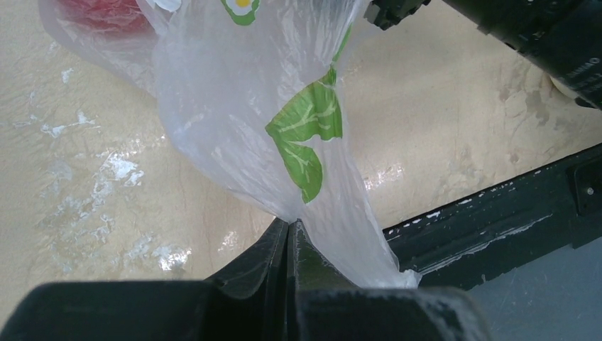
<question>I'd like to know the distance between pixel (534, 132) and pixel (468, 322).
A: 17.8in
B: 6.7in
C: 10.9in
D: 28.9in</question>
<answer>A</answer>
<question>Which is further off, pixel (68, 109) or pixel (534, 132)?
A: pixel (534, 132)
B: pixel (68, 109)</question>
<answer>A</answer>
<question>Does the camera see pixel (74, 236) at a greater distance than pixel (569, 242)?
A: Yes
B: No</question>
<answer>B</answer>
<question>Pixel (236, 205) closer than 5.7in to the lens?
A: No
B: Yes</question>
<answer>A</answer>
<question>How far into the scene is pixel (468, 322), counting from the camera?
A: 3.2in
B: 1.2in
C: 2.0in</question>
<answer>B</answer>
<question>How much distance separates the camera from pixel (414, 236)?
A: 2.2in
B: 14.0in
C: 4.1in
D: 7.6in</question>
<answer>B</answer>
